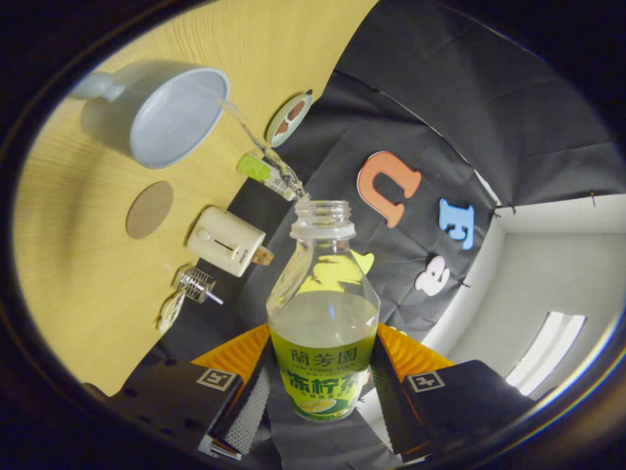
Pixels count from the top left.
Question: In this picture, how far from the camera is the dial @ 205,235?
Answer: ~0.469 metres

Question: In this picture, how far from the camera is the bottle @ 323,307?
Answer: ~0.096 metres

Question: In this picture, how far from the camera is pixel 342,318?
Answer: ~0.094 metres

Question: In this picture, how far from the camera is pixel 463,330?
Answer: ~1.143 metres

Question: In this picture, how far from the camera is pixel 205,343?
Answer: ~0.739 metres

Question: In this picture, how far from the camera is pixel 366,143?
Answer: ~0.767 metres

